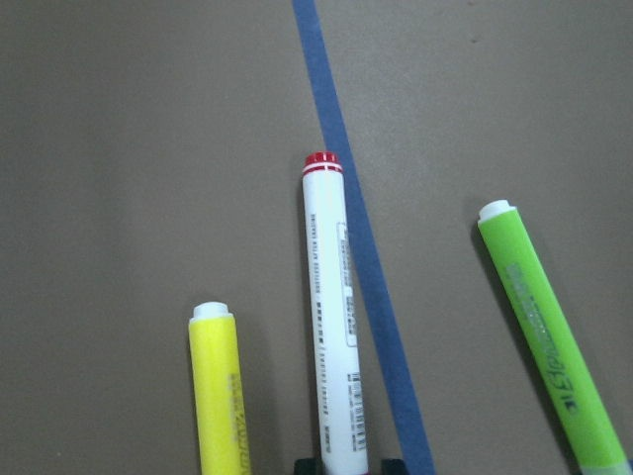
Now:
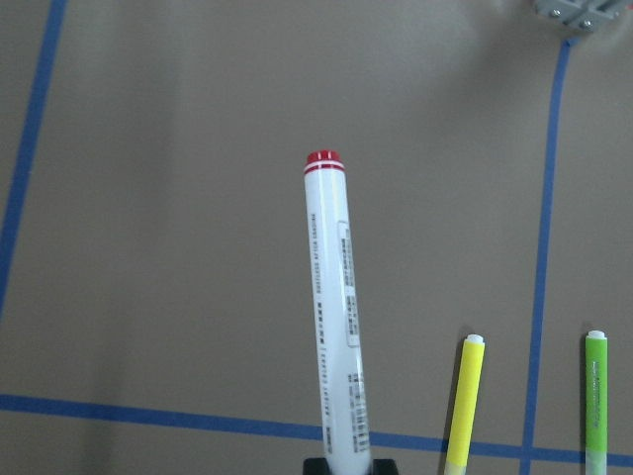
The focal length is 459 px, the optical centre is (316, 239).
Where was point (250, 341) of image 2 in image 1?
out of view
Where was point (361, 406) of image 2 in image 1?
moved
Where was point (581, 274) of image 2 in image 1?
[426, 117]
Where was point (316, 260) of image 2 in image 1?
moved
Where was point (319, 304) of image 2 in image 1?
moved
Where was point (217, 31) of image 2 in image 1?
out of view
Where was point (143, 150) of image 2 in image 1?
out of view
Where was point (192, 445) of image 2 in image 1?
out of view
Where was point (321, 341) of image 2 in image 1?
moved
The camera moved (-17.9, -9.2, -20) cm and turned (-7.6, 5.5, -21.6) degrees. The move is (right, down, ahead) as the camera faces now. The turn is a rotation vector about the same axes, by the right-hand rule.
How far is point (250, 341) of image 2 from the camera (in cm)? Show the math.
Same point in image 1: out of view, so can't triangulate
Estimated depth ≈ 33.0 cm
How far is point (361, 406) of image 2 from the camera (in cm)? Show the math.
Same point in image 1: it moved, so can't triangulate
Estimated depth ≈ 15.4 cm
